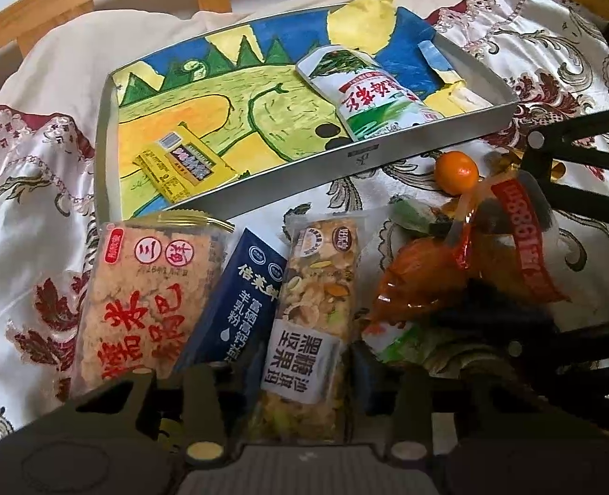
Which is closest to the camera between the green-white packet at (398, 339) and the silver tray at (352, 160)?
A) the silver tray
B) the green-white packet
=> B
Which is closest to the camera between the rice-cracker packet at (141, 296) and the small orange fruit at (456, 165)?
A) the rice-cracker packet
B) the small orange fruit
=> A
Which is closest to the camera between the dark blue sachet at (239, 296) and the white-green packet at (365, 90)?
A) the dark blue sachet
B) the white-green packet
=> A
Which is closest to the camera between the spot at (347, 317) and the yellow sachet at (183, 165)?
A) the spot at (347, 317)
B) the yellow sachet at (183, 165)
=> A
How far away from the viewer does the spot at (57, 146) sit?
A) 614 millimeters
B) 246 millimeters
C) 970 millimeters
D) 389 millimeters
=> B
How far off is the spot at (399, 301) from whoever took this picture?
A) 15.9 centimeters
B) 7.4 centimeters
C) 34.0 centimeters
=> A
